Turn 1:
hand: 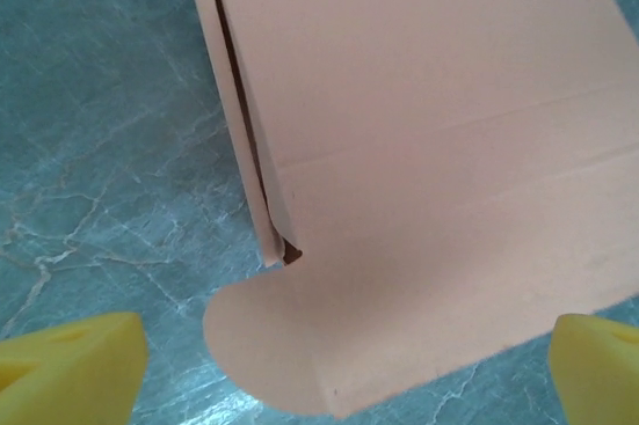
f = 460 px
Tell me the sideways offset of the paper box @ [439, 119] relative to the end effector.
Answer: Right 2.9 cm
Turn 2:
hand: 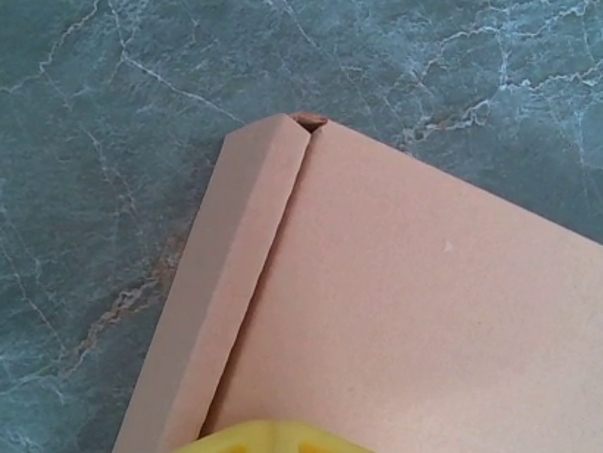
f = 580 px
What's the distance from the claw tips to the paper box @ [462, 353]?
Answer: Roughly 3.8 cm
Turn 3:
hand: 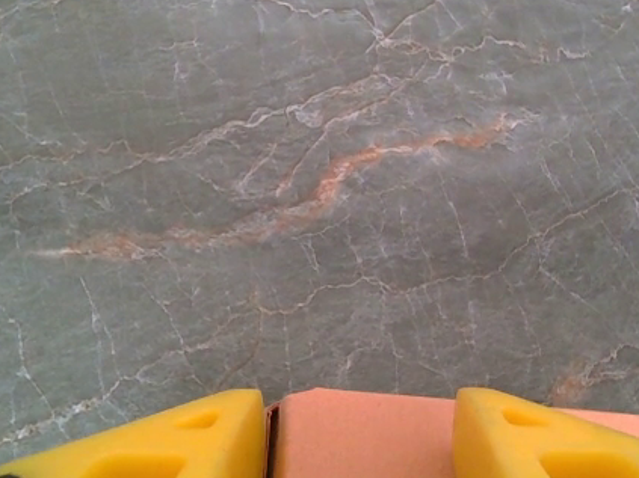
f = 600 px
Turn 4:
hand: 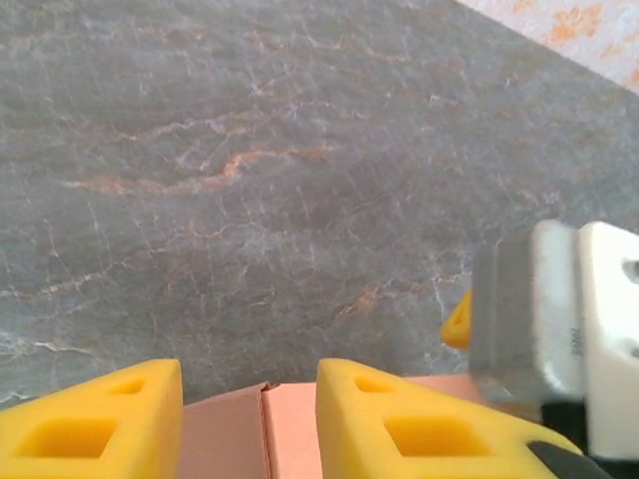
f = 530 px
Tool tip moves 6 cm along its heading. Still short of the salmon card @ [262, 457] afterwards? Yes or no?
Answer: No
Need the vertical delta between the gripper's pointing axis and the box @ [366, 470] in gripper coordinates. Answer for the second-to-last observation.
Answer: Down 0.7 cm
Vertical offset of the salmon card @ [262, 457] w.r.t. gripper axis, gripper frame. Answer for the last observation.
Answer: Down 6.2 cm
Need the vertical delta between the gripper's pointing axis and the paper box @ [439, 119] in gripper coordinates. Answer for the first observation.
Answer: Up 2.3 cm
